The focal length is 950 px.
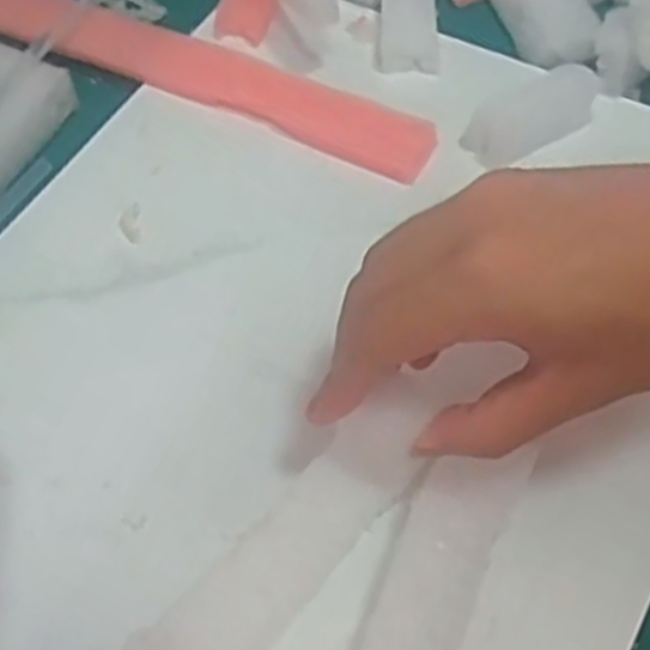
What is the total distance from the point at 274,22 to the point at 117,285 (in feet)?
0.562

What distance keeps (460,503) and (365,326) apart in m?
0.078

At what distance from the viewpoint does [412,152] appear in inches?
16.82

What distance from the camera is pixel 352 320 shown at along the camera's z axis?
0.295 m

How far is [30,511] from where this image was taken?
1.119 feet

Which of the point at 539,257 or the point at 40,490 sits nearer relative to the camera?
the point at 539,257

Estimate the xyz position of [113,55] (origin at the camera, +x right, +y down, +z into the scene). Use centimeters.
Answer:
(-10.5, -13.3, 46.6)

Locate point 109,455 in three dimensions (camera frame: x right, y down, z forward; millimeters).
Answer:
(-82, 50, 356)

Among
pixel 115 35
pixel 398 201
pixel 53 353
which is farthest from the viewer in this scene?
pixel 115 35

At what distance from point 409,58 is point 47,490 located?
10.59 inches

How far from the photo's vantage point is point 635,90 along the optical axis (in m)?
0.462

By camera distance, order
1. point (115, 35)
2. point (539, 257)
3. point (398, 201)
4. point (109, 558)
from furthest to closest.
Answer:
1. point (115, 35)
2. point (398, 201)
3. point (109, 558)
4. point (539, 257)

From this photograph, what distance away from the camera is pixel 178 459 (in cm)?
35.5

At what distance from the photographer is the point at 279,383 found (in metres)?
0.372

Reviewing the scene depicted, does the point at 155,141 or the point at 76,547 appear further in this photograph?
the point at 155,141

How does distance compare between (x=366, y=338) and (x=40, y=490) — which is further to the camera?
(x=40, y=490)

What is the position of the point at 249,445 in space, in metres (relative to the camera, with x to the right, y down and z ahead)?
(-0.029, 0.046, 0.356)

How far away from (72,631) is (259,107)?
0.252 meters

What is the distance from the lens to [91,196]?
42.7cm

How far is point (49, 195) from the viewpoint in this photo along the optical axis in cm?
43.2

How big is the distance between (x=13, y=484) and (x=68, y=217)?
130 mm

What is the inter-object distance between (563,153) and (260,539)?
0.748ft

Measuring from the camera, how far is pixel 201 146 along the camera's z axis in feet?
1.445
